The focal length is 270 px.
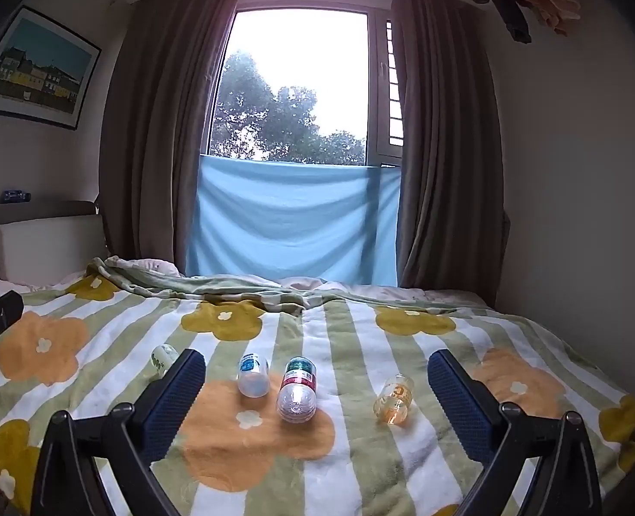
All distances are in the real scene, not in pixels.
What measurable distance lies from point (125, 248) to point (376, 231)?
120.0cm

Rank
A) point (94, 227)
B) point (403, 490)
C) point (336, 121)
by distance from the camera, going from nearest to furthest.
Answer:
point (403, 490) → point (94, 227) → point (336, 121)

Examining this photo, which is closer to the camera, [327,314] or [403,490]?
[403,490]

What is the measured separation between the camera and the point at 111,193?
3.222 ft

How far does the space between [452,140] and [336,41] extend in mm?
873

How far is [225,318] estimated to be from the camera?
0.67 m

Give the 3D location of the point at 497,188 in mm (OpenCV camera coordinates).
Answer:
(737, -294, 893)

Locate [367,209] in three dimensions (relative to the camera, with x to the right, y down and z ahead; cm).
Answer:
(23.1, -22.7, 122.3)

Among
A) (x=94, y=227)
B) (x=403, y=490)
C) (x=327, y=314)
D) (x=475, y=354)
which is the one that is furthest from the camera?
(x=94, y=227)

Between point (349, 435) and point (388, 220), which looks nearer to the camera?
point (349, 435)

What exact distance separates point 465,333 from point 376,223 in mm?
744

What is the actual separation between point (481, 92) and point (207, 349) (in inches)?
53.94

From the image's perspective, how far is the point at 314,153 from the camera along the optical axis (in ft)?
4.02

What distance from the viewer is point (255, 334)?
2.015 ft

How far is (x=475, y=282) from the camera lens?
3.336 feet

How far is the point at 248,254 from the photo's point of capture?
1199 mm

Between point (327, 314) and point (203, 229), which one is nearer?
point (327, 314)

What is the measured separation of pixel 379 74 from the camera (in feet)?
3.67

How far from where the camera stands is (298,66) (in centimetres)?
115.4

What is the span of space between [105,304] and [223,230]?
0.66 meters

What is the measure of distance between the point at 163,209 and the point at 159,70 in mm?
812

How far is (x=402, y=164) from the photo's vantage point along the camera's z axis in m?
1.05

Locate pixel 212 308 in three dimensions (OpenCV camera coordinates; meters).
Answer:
(-0.299, 0.142, 0.710)
